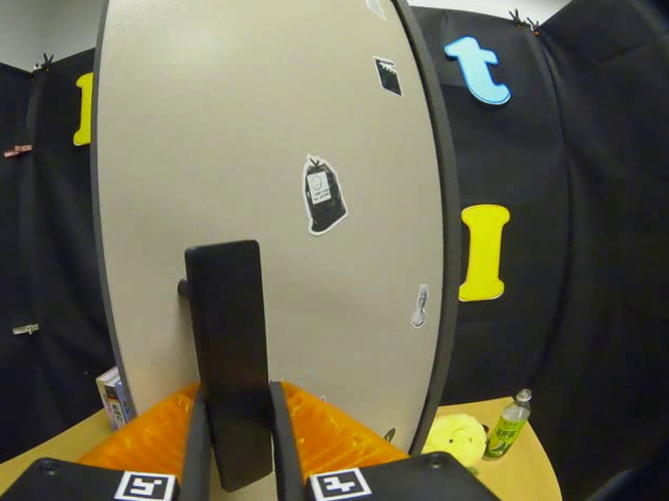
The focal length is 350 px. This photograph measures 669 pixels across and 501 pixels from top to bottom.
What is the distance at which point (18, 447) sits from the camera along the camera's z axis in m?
0.59

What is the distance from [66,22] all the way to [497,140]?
1.76m

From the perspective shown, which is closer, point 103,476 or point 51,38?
point 103,476

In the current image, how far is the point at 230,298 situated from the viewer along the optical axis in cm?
11.1

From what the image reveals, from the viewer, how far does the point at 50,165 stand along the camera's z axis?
2.632ft

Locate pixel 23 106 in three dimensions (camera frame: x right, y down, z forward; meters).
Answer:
(-1.065, -0.609, 0.762)

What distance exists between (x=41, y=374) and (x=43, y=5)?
194.0 centimetres

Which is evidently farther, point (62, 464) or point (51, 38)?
point (51, 38)

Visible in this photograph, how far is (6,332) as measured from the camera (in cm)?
68.5

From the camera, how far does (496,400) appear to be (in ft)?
2.56

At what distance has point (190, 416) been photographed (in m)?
0.10

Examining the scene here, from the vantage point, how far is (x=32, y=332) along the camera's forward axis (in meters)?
0.78

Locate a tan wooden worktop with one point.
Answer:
(528, 479)

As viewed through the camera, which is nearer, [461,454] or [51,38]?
[461,454]

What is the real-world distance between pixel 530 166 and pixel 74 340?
1.52 m

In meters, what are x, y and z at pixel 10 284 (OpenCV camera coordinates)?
(-0.983, 0.140, 0.724)

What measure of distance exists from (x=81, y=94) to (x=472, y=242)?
133.4 centimetres

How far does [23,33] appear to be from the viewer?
0.74 meters
